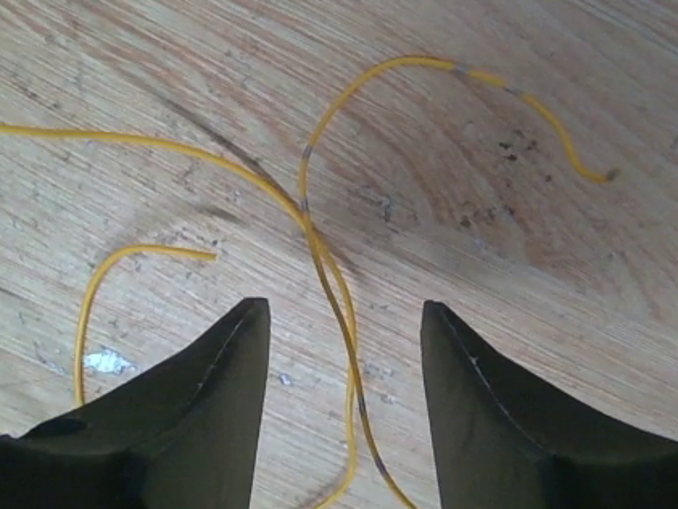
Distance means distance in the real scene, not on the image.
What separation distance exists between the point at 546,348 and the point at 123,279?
117mm

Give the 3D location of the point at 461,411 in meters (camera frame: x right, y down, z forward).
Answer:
(0.018, 0.023, 0.093)

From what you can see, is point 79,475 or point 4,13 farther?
point 4,13

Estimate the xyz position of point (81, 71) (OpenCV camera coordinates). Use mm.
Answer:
(-64, -46, 158)

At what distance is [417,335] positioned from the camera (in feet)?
0.561

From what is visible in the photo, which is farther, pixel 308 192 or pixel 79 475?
pixel 308 192

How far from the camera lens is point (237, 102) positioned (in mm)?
155

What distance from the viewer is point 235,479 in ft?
0.339

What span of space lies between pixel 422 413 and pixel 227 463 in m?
0.093

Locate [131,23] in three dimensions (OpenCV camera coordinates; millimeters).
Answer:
(-50, -56, 152)

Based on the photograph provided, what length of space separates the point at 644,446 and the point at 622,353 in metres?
0.105

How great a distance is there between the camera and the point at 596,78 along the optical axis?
0.142m

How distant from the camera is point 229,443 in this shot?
9.5 centimetres

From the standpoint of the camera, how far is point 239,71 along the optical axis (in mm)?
153

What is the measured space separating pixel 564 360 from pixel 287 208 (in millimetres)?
84

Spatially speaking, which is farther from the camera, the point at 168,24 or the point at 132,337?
the point at 132,337

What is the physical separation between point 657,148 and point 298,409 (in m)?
0.118

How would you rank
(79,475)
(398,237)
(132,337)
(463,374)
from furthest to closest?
(132,337)
(398,237)
(463,374)
(79,475)

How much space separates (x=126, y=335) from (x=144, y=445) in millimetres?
125

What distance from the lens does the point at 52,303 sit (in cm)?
18.3

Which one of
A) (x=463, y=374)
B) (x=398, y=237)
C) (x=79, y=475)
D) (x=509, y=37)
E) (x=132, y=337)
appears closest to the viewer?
(x=79, y=475)

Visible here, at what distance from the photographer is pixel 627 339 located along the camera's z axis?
0.535 ft

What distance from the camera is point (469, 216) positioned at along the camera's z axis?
15.8 cm
